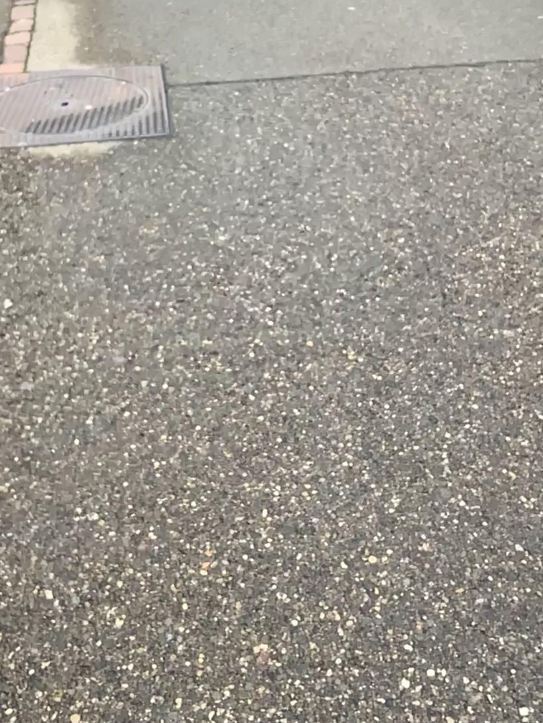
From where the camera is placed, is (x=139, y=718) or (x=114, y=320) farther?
(x=114, y=320)

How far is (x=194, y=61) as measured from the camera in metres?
4.55

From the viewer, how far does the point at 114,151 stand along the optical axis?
12.4 feet

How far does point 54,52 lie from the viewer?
15.4ft

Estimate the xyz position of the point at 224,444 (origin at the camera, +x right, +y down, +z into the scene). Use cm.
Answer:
(-11, 18, 240)

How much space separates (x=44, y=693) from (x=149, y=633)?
207mm

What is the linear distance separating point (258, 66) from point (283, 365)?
2226mm

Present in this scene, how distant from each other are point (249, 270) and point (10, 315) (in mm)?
682

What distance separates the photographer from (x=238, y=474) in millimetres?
2319

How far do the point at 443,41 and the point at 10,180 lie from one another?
2136 millimetres

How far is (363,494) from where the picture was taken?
7.43ft

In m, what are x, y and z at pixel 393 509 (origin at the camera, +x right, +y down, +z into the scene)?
(0.25, 0.30, 2.23)

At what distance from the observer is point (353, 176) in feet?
11.7

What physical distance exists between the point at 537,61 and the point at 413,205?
4.85ft

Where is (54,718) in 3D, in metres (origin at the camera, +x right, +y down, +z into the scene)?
(-0.36, 0.58, 1.81)

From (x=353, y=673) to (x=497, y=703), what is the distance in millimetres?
240

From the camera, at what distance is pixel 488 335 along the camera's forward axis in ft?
9.03

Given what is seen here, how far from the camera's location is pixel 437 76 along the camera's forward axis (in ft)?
14.3

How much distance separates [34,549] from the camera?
214 cm
